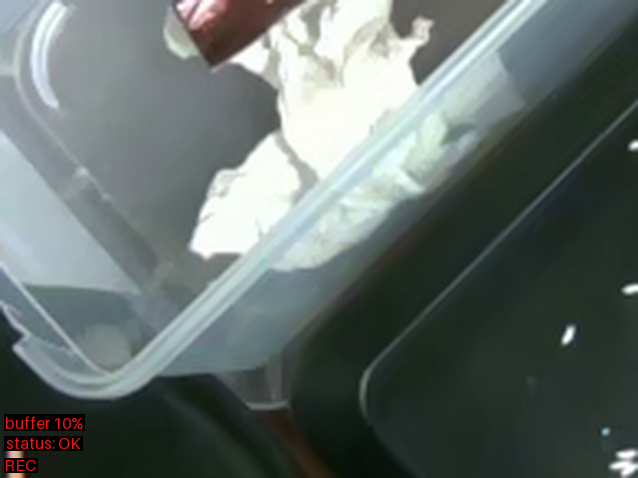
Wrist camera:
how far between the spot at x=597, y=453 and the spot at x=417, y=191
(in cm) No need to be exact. 10
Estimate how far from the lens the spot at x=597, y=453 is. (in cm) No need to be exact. 34
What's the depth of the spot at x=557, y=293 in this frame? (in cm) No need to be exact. 35
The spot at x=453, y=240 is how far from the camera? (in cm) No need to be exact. 36
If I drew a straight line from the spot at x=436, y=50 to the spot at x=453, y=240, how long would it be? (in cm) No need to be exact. 7
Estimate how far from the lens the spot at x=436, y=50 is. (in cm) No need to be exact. 37
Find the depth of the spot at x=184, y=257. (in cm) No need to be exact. 39
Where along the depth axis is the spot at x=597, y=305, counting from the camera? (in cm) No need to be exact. 34
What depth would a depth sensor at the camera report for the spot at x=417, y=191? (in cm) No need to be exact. 33
